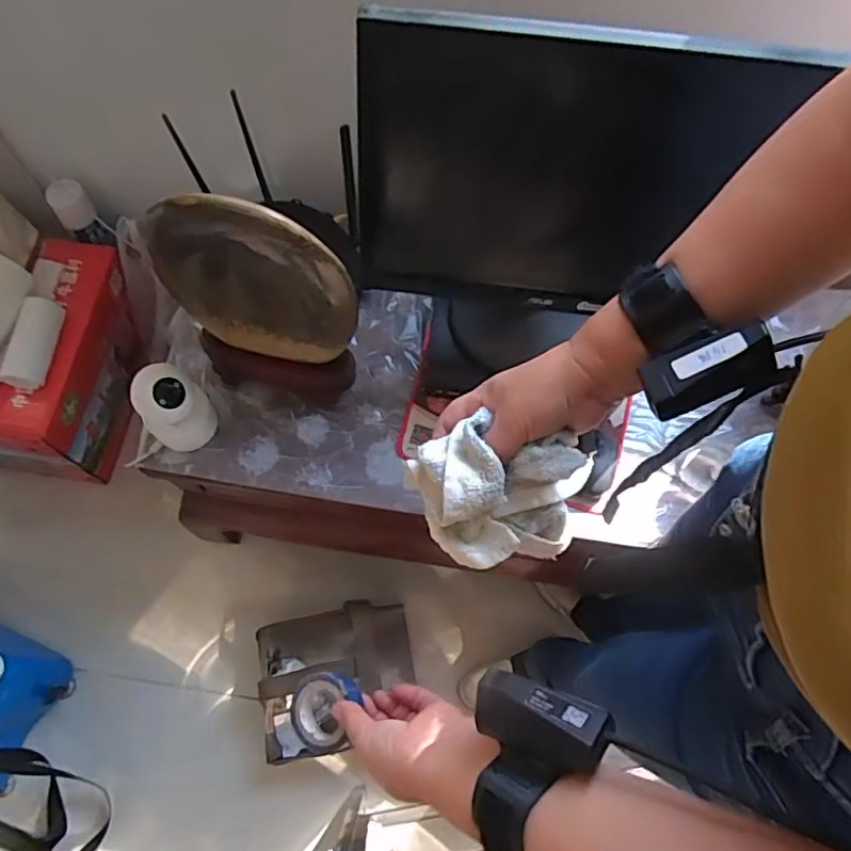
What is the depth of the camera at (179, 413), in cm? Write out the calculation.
Edge pixels: (136, 373), (207, 444)
Physical size ≈ 12.6 cm
Apparent size = √((207 − 136)² + (444 − 373)²) = 100 px
Focal length ≈ 610 px
Depth = focal length × physical size / apparent size = 610 × 12.6 / 100 = 76.9 cm
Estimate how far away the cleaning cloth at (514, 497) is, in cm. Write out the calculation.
Edge pixels: (406, 470), (591, 470)
Physical size ≈ 13.7 cm
Apparent size = 591 − 406 = 185 px
Depth = focal length × physical size / apparent size = 610 × 13.7 / 185 = 45.2 cm
